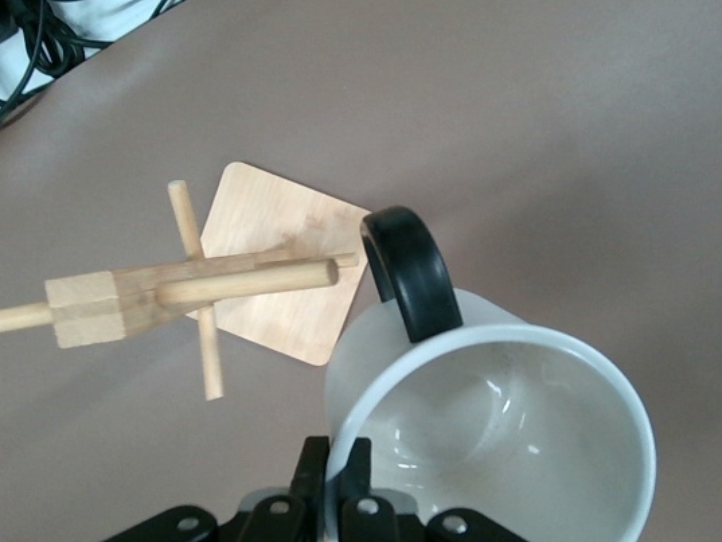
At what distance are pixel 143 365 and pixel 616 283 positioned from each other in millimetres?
485

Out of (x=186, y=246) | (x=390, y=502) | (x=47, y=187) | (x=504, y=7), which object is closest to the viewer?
(x=390, y=502)

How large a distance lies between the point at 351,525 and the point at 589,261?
463 mm

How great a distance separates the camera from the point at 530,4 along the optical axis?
495 mm

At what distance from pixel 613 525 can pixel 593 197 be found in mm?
406

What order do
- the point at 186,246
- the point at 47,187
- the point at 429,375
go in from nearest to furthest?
1. the point at 429,375
2. the point at 186,246
3. the point at 47,187

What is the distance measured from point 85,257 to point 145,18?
244mm

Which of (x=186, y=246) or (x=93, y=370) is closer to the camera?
(x=186, y=246)

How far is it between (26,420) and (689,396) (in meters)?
0.686

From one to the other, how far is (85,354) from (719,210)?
653 millimetres

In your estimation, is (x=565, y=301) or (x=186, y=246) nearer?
(x=186, y=246)

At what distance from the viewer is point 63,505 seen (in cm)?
55.1

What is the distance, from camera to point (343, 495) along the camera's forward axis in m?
0.128

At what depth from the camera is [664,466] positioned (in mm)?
518

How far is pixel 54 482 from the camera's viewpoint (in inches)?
21.64

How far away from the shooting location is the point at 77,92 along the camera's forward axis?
0.521 meters

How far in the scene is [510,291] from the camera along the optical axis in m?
0.513

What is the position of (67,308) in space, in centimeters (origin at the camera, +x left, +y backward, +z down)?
(10.4, -18.5, 1.3)

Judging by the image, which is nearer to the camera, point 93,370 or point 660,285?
point 660,285

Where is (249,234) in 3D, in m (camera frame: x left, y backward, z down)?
(0.109, -0.514, -0.035)

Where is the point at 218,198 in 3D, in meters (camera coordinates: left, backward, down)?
(0.139, -0.515, -0.071)

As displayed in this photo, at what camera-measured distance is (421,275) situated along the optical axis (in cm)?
14.2

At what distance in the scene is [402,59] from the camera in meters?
0.504
